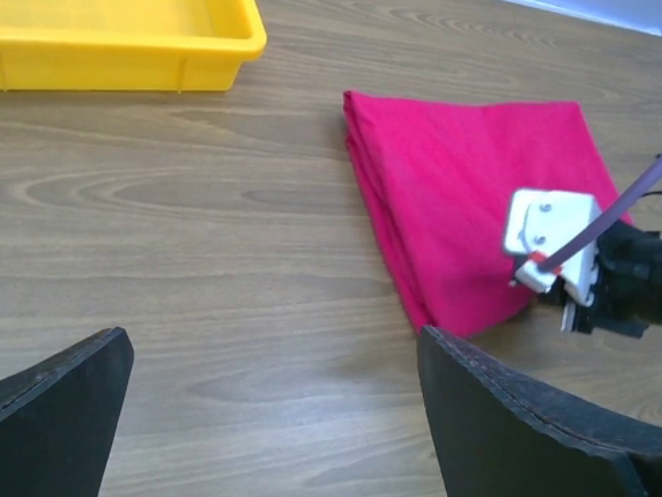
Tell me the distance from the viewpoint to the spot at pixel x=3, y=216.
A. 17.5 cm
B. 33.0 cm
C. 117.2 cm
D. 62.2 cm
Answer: B.
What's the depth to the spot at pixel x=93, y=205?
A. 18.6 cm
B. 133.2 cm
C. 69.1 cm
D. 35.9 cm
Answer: D.
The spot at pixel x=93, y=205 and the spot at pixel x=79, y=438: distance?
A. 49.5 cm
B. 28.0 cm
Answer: B.
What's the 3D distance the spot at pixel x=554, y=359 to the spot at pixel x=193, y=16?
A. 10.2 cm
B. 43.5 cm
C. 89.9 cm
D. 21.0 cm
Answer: B.
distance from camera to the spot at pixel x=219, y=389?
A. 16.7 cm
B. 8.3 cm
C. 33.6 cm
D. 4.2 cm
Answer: C.
